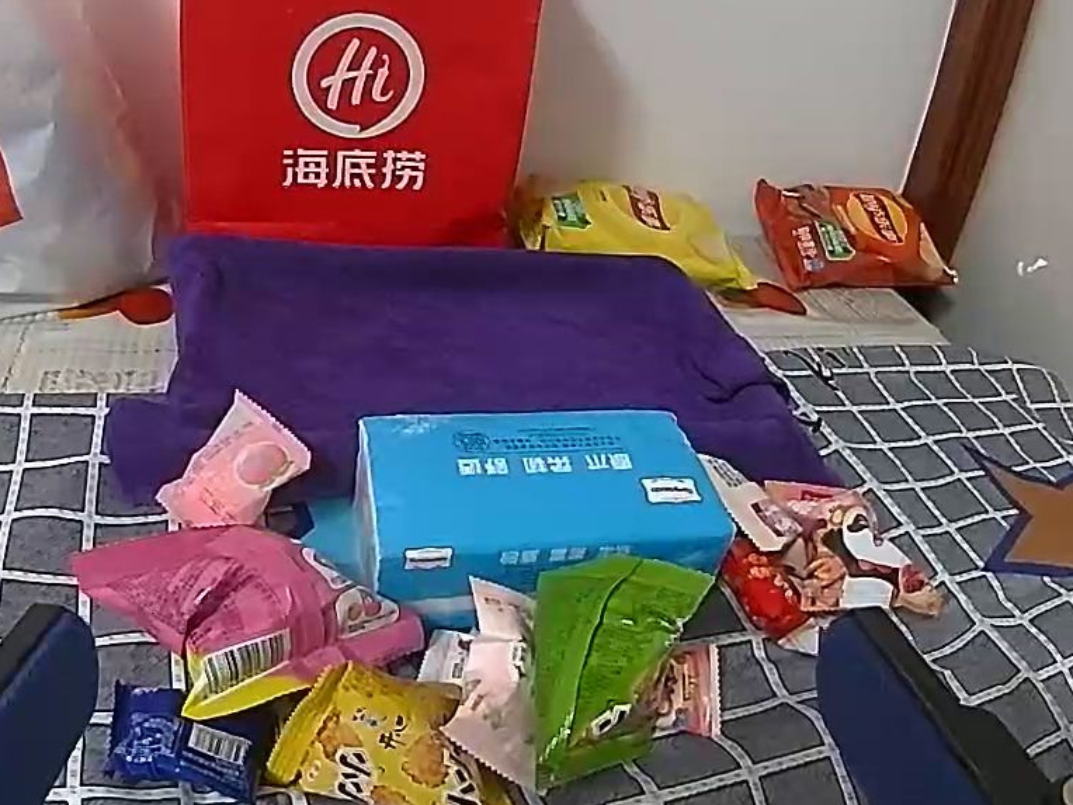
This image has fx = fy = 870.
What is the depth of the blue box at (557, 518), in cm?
37.5
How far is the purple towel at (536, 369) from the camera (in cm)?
49.6
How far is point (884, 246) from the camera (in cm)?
71.0
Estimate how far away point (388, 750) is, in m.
0.267
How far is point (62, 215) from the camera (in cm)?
50.0
